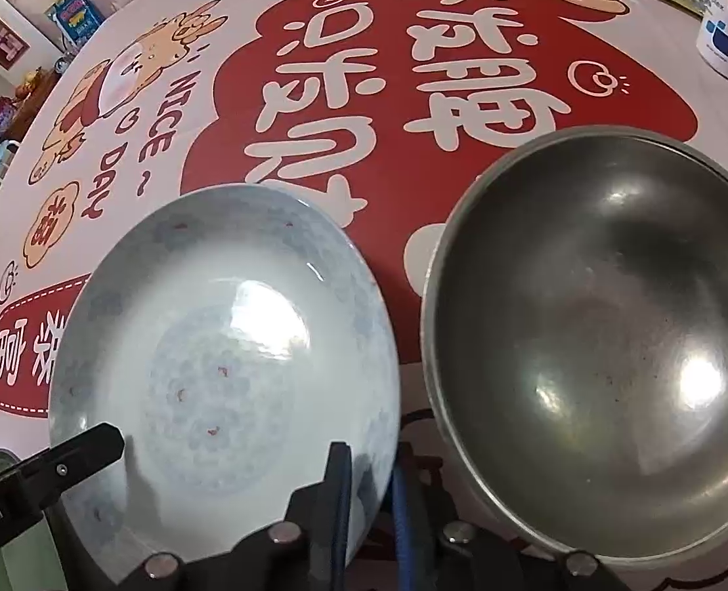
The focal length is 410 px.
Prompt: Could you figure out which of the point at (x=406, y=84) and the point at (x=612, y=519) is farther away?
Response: The point at (x=406, y=84).

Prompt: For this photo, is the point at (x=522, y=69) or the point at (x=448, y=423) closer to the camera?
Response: The point at (x=448, y=423).

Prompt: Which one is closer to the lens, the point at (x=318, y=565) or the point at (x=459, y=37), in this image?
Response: The point at (x=318, y=565).

